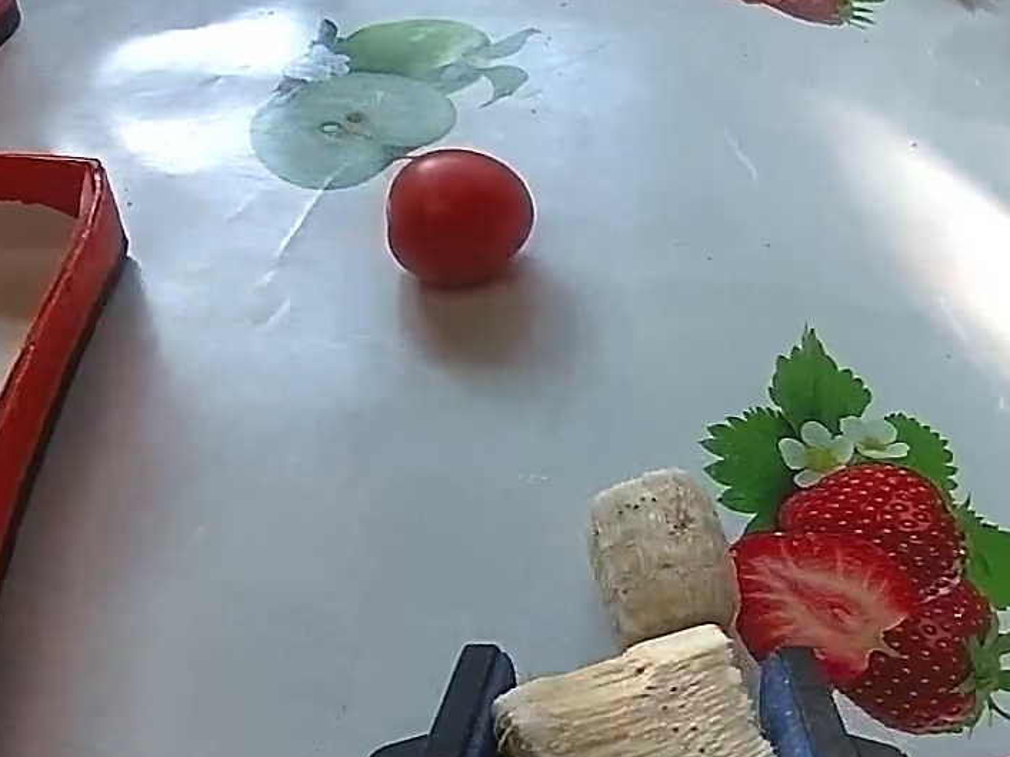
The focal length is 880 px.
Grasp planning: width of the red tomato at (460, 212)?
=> approximately 3.3 centimeters
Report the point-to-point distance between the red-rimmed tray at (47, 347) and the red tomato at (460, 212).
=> approximately 9.6 centimeters
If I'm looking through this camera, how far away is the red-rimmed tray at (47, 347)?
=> approximately 15.4 centimeters
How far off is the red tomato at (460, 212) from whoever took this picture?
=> approximately 18.8 centimeters
